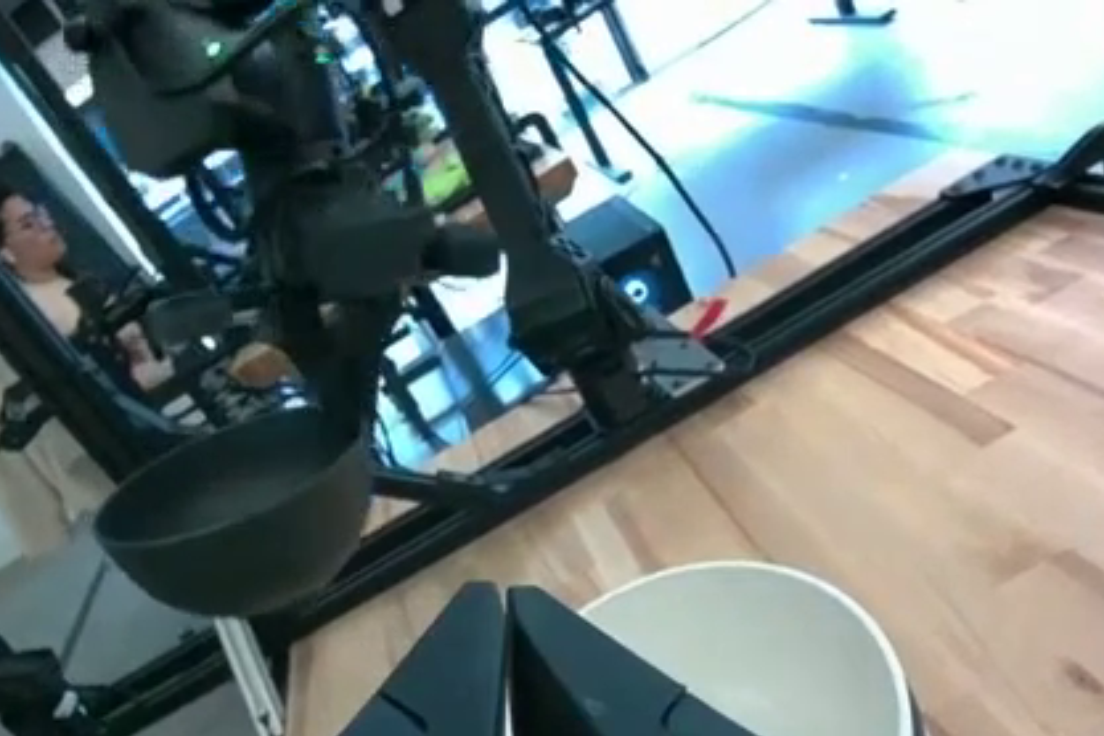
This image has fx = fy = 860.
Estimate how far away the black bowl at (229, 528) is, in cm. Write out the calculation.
Physical span ≈ 12.4 cm
Edges: (128, 574), (369, 464)
Span in pixels = √((369 − 128)² + (574 − 464)²) = 265 px
Depth = focal length × physical span / span in pixels = 860 × 12.4 / 265 = 40.2 cm
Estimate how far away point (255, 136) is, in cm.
38.7
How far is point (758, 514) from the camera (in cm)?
58.0
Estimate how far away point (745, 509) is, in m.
0.591
